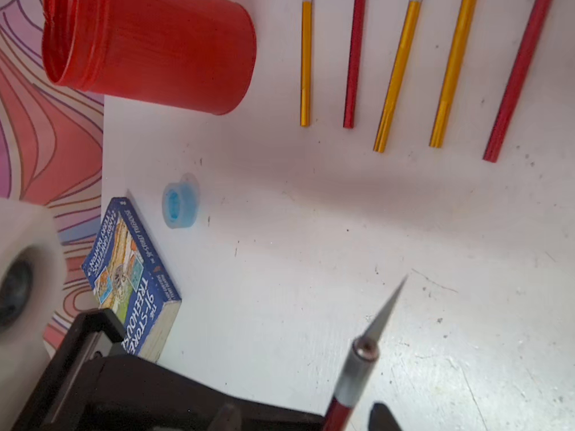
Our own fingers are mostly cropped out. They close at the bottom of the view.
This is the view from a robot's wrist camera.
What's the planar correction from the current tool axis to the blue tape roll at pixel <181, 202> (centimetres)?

left by 14.6 centimeters, down by 10.3 centimeters

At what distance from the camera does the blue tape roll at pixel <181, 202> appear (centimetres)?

44.0 centimeters

